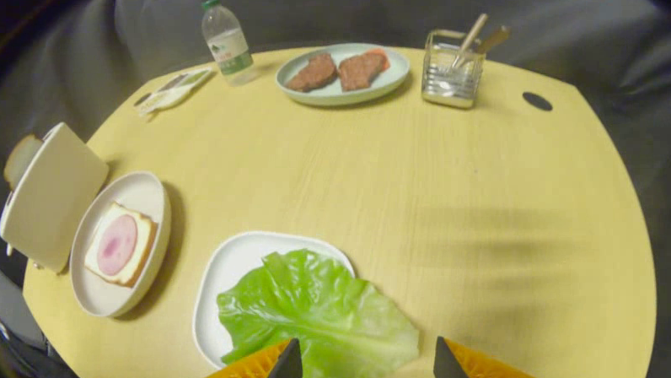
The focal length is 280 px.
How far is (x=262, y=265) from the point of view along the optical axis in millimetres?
229

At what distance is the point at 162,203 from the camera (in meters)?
0.271

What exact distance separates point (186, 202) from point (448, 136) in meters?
0.328

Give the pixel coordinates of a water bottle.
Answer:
[227, 43]

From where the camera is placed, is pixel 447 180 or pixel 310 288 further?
pixel 447 180

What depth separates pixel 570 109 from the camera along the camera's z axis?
0.337 m

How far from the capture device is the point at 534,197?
24.0cm

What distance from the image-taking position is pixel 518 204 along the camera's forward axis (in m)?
0.238

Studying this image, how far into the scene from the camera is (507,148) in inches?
11.34

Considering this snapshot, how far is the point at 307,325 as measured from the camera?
188 millimetres

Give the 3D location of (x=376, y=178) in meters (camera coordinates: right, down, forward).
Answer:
(0.041, -0.013, 0.282)

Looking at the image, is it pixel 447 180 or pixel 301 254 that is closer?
pixel 301 254

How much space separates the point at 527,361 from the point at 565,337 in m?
0.048

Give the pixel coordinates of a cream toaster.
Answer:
[51, 195]

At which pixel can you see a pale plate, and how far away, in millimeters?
(343, 89), 374 millimeters

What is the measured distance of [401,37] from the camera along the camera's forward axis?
53.2 centimetres

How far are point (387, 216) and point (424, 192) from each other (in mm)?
48

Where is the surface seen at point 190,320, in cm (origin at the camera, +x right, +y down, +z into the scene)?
(-15.0, 13.5, 21.6)

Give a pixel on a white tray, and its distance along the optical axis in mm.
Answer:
(233, 267), 236 mm

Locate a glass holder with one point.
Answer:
[453, 75]

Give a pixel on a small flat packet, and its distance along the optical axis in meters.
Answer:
(174, 90), 0.508 meters

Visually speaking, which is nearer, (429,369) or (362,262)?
(429,369)

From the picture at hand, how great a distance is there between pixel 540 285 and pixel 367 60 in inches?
16.98
